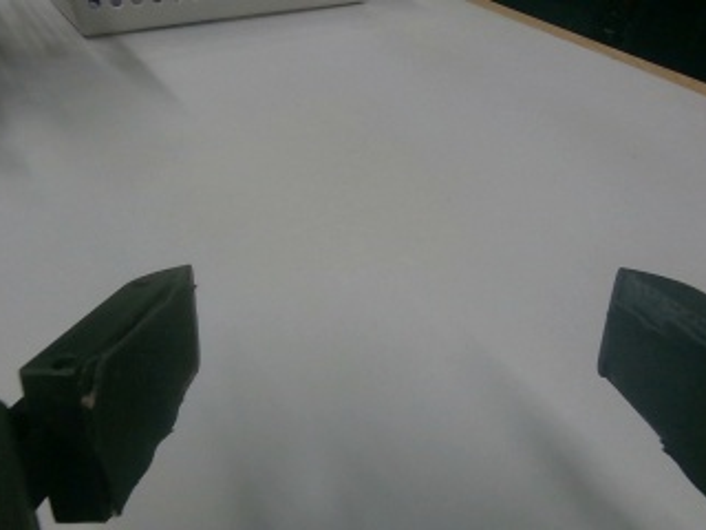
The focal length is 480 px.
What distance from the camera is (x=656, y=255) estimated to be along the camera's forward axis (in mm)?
232

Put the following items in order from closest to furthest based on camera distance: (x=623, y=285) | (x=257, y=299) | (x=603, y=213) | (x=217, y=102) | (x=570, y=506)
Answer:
(x=623, y=285) < (x=570, y=506) < (x=257, y=299) < (x=603, y=213) < (x=217, y=102)

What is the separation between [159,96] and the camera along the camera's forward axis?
301 mm

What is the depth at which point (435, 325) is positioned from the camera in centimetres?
18.8

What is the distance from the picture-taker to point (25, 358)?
0.530 ft

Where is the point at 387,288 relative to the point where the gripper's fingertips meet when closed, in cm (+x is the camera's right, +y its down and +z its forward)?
(0.6, 0.1, 8.8)

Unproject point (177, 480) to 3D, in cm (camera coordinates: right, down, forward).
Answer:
(-5.1, 6.3, 13.8)

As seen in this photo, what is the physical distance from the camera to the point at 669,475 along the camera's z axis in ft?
0.499

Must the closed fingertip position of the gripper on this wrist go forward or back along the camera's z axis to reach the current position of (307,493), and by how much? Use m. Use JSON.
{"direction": "forward", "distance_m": 0.026}

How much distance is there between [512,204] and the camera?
25.1cm

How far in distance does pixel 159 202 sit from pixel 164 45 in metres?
0.190

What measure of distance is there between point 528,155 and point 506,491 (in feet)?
0.672

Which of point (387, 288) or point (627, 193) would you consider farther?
point (627, 193)

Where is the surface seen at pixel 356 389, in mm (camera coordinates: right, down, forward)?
(1, 43, 165)

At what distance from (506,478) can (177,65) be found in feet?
1.067

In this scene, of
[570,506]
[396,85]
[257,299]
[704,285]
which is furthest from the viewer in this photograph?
[396,85]

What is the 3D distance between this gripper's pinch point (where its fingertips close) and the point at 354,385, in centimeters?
6.4

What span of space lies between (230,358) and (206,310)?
2.5 centimetres

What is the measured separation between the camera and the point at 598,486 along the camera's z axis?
0.147 meters

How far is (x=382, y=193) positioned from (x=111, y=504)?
20.2 cm

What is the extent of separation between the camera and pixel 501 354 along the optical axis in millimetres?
181

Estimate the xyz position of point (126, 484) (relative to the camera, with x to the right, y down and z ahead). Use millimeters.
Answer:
(-32, 31, 67)

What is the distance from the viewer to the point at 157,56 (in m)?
0.341

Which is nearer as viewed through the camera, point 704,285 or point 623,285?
point 623,285

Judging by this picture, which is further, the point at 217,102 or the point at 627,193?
the point at 217,102

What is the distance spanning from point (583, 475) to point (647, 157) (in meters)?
0.229

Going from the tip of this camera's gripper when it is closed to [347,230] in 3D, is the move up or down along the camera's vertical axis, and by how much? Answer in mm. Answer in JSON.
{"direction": "up", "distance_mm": 24}
